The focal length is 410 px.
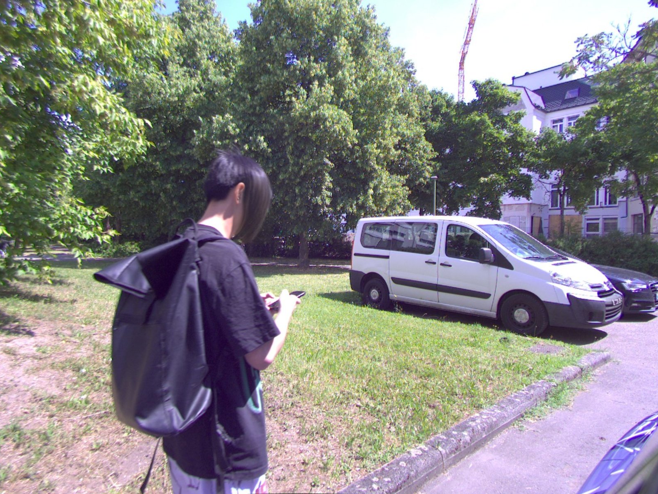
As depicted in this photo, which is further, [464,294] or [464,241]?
[464,241]

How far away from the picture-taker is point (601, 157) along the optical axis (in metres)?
21.0

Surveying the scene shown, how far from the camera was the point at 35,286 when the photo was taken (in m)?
5.36

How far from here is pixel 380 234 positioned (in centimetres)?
899

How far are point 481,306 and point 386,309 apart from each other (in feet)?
6.81

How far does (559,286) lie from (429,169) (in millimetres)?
17758

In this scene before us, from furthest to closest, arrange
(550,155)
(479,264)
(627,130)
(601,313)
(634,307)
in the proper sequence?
(627,130) → (550,155) → (634,307) → (479,264) → (601,313)

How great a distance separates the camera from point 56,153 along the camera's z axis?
489 centimetres

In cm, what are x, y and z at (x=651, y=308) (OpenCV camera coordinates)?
(586, 107, 789)

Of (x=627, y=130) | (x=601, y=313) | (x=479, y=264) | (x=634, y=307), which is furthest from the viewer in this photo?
(x=627, y=130)

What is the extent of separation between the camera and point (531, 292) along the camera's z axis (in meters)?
6.54

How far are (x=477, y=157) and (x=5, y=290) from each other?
25.1 metres

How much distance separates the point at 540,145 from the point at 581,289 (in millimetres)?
17019

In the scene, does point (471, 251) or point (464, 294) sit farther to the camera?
point (471, 251)

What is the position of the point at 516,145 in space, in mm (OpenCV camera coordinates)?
(9976, -5202, 22518)

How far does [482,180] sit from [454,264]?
618 inches

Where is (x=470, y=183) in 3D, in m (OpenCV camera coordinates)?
(7.56, -3.29, 22.47)

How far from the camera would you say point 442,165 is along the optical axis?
960 inches

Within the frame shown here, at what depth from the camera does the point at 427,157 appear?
72.2ft

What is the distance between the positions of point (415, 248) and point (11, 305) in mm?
6586

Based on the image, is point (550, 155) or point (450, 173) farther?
point (450, 173)

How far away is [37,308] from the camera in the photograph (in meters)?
4.02

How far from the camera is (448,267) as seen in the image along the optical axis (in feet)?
24.5
